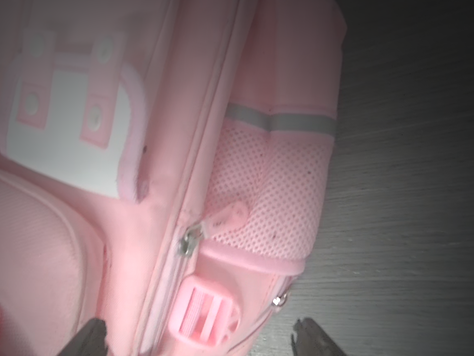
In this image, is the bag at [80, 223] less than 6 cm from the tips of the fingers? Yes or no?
No
